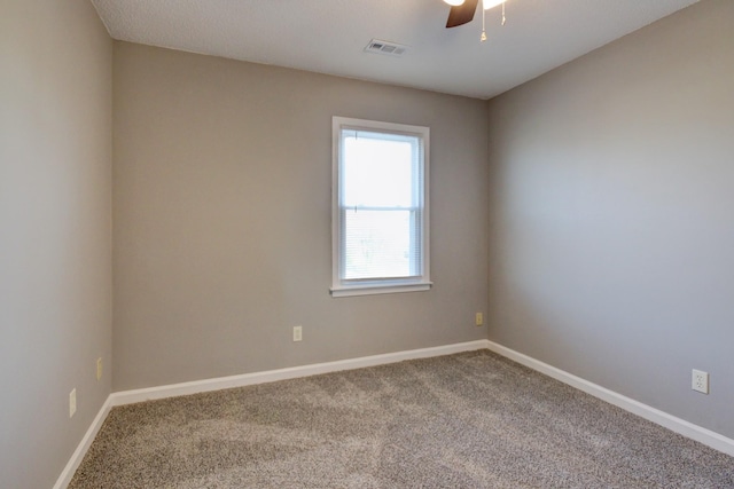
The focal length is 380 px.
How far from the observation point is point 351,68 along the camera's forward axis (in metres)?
3.10

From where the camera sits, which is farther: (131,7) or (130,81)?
(130,81)

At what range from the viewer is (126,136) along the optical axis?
2.67 meters

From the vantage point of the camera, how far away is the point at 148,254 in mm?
2732

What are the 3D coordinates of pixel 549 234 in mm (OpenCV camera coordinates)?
(1545, -87, 3227)

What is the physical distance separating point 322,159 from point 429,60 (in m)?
1.15

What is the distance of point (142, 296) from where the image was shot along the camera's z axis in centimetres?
273

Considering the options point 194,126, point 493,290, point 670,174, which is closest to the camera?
point 670,174

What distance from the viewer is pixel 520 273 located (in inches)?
139

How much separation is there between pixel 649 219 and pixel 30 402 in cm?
339

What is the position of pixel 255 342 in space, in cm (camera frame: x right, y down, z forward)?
(-89, 78, 304)

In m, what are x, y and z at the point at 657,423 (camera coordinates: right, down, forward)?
(1.84, 1.13, 2.42)

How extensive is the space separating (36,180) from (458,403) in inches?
105

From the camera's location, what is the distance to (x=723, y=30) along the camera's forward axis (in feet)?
6.93

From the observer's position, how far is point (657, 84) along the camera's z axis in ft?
7.96

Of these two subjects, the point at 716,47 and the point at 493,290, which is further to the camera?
the point at 493,290

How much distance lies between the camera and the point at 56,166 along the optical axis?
5.79ft

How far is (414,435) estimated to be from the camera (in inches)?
88.9

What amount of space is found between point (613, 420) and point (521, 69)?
2.68 meters

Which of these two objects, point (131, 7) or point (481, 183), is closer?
point (131, 7)

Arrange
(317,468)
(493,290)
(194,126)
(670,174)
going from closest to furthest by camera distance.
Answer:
(317,468)
(670,174)
(194,126)
(493,290)

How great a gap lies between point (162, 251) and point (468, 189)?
2.77 meters

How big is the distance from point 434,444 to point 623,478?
3.03 ft
